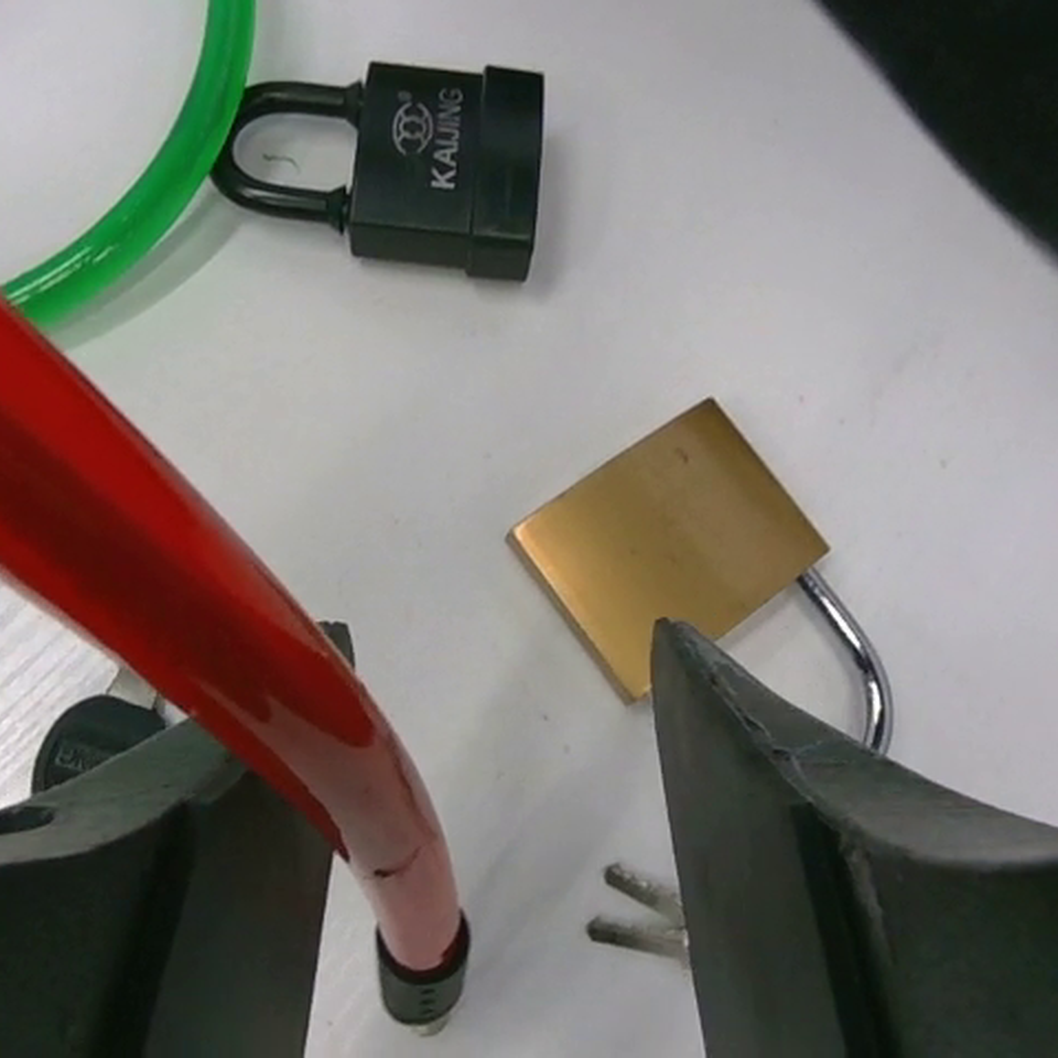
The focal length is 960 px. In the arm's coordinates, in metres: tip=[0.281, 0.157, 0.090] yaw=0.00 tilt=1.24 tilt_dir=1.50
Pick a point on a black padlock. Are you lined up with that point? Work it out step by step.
Black padlock: at (437, 203)
Spot straight below the gripper: (444, 717)
Gap right in the picture ≈ -0.008 m
Gap up in the picture ≈ 0.123 m
Picture right, in the arm's axes = (cos(yaw), sin(yaw)) = (cos(0.00), sin(0.00)) = (1.000, 0.000)
Picture up, in the arm's axes = (-sin(yaw), cos(yaw)) = (0.000, 1.000)
Move = gap right × picture right + gap up × picture up = -0.008 × (1.000, 0.000) + 0.123 × (0.000, 1.000) = (-0.008, 0.123) m
Goal = tip + move = (0.281, 0.157) + (-0.008, 0.123) = (0.273, 0.280) m
Length of the move = √((-0.008)² + 0.123²) = 0.123 m
Lined up (within 0.02 m)? 0.123 ≥ 0.02, so no
